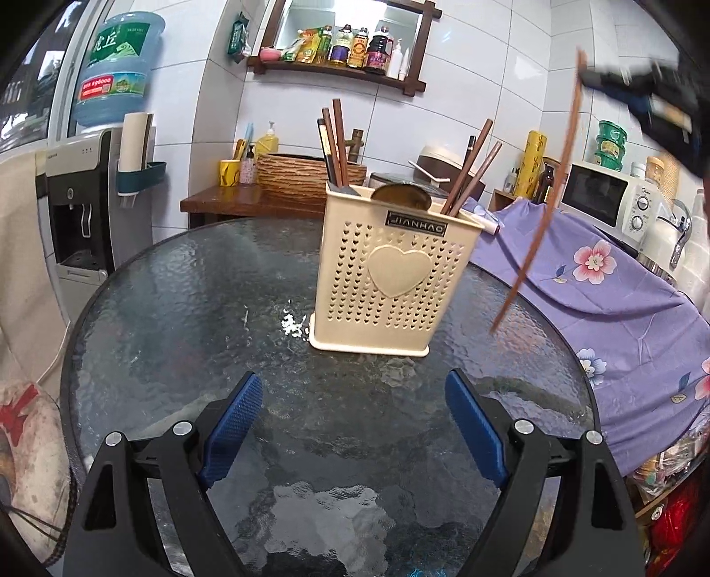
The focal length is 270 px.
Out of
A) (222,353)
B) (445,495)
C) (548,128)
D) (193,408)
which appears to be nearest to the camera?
(445,495)

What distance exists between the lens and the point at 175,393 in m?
0.184

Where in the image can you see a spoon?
(402,195)

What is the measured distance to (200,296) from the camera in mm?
308

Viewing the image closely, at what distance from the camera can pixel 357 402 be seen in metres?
0.226

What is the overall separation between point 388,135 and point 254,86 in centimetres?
65.0

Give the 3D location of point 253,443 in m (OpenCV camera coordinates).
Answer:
(-0.074, 0.106, 0.170)

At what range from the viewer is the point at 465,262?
0.234 m

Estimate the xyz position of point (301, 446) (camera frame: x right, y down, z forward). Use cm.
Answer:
(-3.9, 10.9, 17.8)

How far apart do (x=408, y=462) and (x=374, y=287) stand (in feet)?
0.494

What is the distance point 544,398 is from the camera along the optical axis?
0.261 metres

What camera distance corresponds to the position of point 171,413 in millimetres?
167

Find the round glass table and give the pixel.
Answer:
(187,311)

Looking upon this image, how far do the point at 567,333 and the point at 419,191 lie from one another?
2.278 feet

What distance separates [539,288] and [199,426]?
0.860 metres

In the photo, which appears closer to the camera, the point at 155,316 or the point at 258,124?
the point at 155,316

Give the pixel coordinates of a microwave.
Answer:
(608,200)

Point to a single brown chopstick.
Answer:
[551, 208]

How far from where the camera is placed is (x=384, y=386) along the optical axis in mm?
249

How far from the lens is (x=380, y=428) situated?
206mm

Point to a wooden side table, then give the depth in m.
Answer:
[249, 200], 0.772 m

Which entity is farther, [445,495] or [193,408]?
[193,408]

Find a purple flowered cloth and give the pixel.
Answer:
(621,275)
